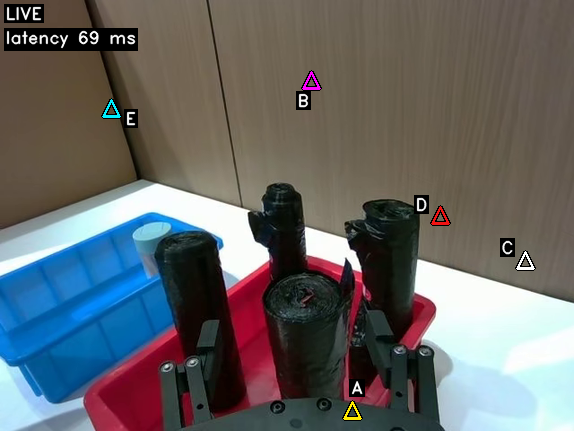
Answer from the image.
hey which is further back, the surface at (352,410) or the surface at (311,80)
surface at (311,80)
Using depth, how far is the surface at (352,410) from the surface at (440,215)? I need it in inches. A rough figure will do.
15
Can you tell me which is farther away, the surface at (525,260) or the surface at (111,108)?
surface at (111,108)
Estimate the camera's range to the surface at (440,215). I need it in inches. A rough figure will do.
18
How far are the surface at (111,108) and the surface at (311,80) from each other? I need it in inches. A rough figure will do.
23
